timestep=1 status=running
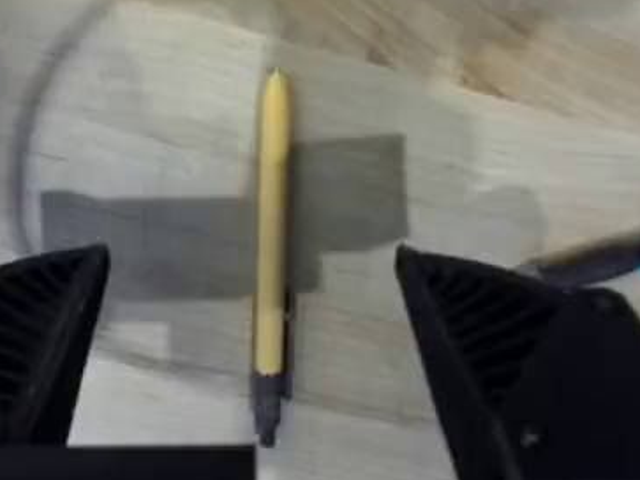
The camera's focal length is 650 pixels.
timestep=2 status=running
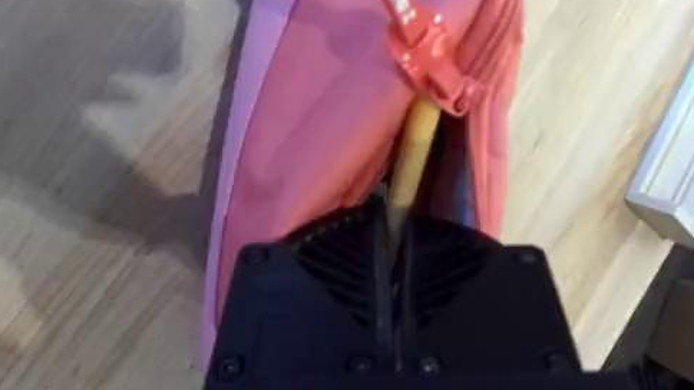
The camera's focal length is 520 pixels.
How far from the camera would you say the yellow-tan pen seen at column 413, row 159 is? 177 mm.
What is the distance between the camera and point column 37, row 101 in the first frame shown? 216 mm.
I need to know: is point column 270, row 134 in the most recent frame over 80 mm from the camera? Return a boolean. True
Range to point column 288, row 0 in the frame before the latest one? 217 mm.
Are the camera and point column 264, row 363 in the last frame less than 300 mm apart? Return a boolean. True
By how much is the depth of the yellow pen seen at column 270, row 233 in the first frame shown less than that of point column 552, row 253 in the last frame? 141 mm.
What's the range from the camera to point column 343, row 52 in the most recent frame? 169 mm.
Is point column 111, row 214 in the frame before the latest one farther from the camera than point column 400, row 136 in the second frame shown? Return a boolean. True
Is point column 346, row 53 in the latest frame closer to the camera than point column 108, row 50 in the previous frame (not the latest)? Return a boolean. True
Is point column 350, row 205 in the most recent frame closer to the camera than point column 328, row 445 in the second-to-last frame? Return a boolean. True
